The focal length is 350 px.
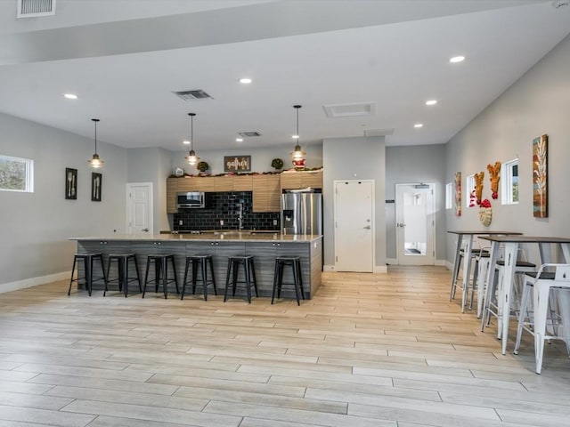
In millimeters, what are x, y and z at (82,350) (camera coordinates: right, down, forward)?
(-1819, 1235, 3168)

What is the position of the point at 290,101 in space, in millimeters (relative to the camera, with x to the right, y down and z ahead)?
(82, -1581, 4992)

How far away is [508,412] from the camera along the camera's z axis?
84.4 inches

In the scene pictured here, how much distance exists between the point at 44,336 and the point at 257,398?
255 centimetres

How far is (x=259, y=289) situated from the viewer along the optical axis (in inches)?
205

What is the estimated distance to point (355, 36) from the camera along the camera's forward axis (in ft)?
10.4

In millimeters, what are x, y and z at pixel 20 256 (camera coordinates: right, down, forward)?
(-4374, 715, 5844)

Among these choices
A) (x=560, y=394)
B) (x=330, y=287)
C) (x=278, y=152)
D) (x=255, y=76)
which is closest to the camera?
(x=560, y=394)

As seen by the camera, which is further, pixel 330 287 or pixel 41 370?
pixel 330 287

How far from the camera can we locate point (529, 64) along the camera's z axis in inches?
149

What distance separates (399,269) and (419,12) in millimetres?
6270

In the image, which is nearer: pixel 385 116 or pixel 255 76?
pixel 255 76

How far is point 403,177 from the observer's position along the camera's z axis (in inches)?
328

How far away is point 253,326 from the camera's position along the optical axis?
12.6 ft

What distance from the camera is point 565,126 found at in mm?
3254

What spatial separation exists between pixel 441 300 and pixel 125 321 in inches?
162

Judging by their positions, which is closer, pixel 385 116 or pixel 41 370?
pixel 41 370

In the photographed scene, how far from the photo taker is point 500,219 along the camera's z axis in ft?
15.8

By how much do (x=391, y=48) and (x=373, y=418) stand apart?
3138 mm

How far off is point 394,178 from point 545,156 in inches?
189

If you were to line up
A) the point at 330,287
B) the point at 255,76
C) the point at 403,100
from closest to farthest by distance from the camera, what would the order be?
the point at 255,76
the point at 403,100
the point at 330,287

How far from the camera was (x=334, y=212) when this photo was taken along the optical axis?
7.45 metres

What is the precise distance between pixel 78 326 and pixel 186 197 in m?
4.77
